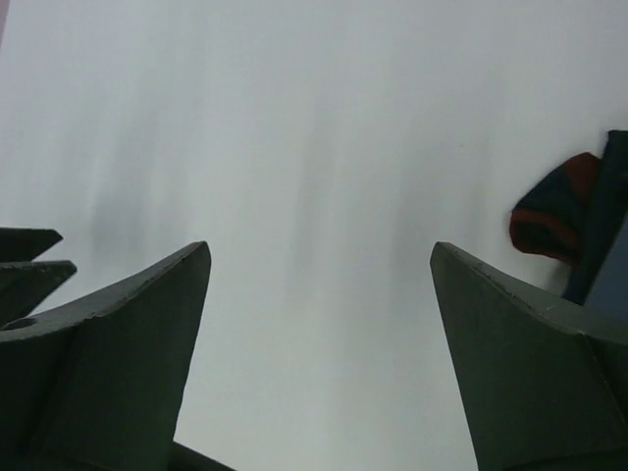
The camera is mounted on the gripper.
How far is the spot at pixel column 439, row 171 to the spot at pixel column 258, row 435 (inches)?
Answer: about 11.8 inches
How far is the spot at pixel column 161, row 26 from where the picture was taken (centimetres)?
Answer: about 53.2 centimetres
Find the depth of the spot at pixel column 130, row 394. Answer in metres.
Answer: about 0.084 metres
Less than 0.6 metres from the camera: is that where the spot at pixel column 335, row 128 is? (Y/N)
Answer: Y
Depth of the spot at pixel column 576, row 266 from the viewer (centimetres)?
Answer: about 26.7 centimetres
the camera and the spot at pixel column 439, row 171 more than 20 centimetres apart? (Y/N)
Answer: Y
